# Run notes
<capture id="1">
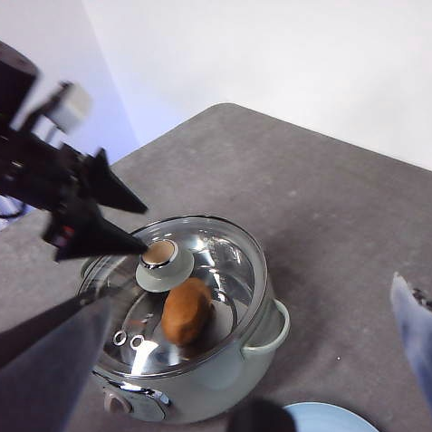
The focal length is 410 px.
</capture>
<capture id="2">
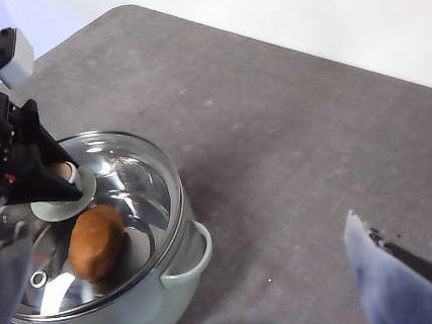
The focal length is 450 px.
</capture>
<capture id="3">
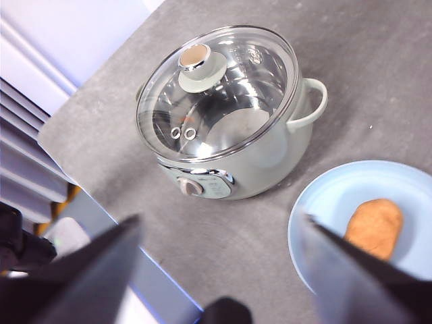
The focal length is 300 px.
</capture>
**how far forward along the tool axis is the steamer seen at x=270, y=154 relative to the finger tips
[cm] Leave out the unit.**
24.9

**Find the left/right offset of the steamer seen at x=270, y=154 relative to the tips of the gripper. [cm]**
6.3 to the right

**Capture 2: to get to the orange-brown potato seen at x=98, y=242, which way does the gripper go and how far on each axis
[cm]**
10.4 to the left, 21.1 down and 32.1 forward

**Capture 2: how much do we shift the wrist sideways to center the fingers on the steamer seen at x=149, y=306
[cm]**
4.3 to the left

